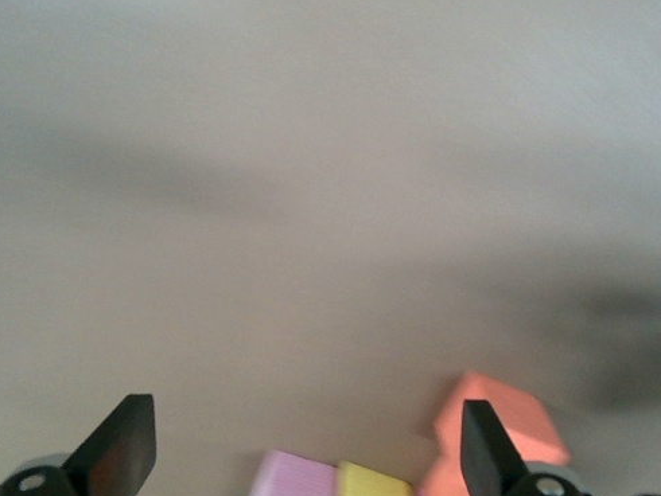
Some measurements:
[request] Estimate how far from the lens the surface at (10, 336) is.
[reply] 42.2 cm
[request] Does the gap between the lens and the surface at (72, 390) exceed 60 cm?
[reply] nope
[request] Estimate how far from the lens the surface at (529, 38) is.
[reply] 32.4 cm
